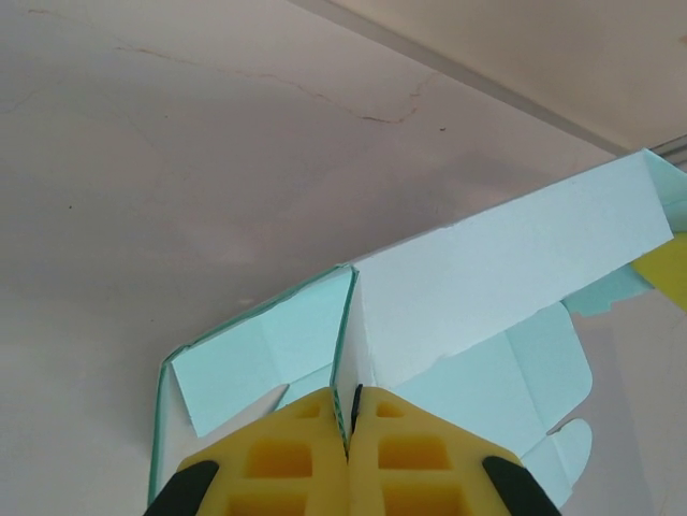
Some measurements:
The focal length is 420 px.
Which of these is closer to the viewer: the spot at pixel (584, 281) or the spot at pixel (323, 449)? The spot at pixel (323, 449).
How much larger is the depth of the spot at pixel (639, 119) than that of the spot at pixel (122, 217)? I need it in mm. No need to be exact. Approx. 345 millimeters.
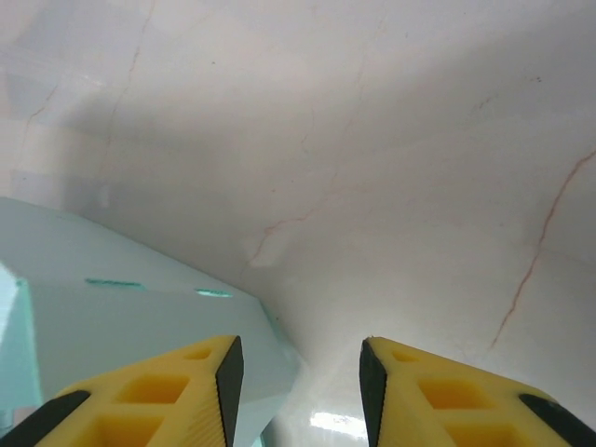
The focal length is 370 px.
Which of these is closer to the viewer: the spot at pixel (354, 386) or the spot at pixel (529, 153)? The spot at pixel (529, 153).
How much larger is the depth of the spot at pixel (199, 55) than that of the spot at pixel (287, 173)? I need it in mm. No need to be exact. Approx. 37 millimeters.
